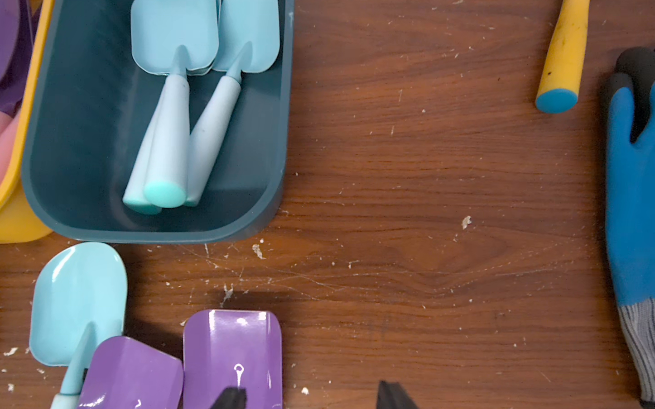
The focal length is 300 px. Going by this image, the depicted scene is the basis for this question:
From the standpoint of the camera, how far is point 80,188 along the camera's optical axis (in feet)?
0.674

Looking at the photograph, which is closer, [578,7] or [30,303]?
[30,303]

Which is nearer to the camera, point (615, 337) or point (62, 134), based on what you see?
point (62, 134)

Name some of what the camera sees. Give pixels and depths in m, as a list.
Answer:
- purple blade (233, 347): 0.199 m

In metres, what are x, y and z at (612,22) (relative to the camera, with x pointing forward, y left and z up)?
(0.306, -0.247, 0.148)

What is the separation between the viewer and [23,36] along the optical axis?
0.255 m

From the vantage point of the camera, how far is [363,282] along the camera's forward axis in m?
0.234

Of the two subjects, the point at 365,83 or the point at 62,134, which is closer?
the point at 62,134

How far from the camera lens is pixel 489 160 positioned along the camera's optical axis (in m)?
0.266

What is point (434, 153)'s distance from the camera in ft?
0.874

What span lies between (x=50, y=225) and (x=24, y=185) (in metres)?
0.030

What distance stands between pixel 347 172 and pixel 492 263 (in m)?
0.128

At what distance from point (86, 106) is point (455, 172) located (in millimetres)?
291

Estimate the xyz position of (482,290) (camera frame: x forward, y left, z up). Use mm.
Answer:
(236, -114, -61)

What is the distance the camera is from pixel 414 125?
0.895 feet

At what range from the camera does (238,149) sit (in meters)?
0.255

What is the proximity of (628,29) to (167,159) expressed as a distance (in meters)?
0.398

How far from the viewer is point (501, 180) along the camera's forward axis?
10.31 inches
